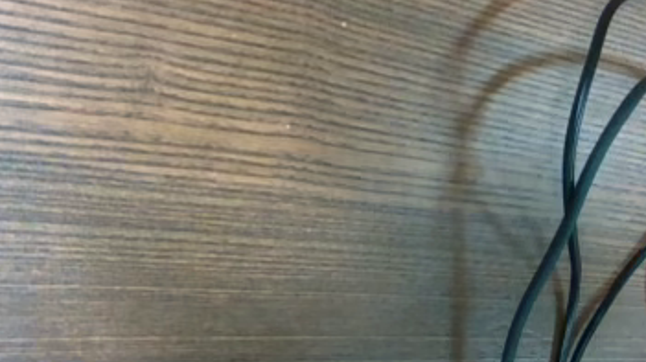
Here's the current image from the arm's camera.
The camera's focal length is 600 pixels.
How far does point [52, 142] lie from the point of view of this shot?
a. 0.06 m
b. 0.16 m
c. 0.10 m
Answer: b
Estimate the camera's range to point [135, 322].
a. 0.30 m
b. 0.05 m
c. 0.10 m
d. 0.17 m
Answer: d
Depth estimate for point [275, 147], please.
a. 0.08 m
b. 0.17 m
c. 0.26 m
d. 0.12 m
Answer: b
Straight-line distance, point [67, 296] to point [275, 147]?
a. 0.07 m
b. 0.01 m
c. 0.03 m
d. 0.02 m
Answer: a
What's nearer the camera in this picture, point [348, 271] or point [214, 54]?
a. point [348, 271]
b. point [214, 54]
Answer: b
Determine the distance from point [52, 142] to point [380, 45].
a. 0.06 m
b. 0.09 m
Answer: b
